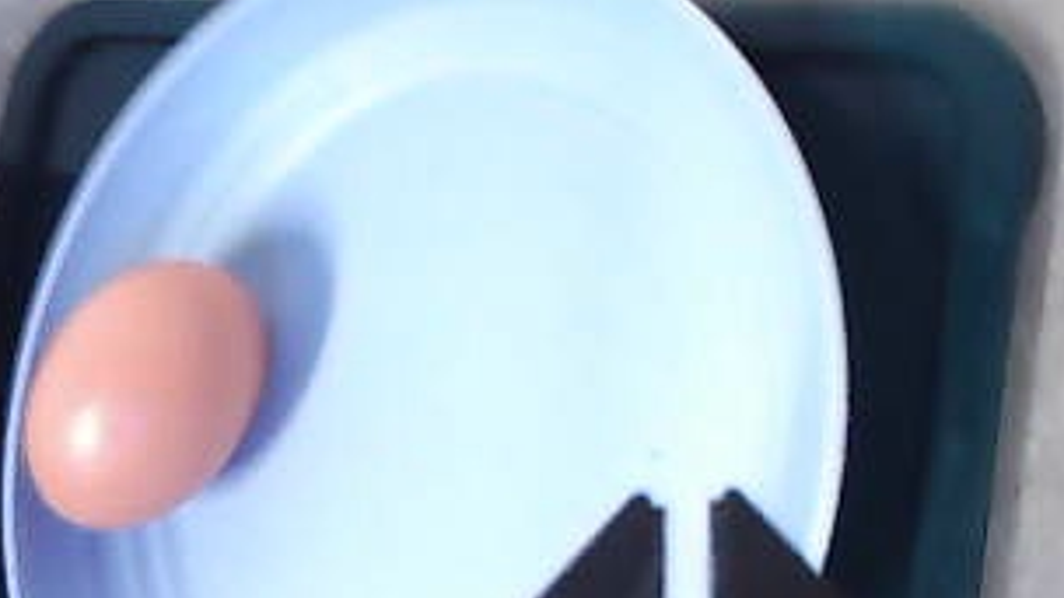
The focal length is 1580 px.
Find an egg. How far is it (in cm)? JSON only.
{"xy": [148, 375], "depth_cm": 31.9}
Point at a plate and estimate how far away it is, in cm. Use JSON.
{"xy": [505, 197], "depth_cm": 32.8}
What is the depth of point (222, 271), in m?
0.333
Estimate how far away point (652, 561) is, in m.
0.108
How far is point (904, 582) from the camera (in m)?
0.277
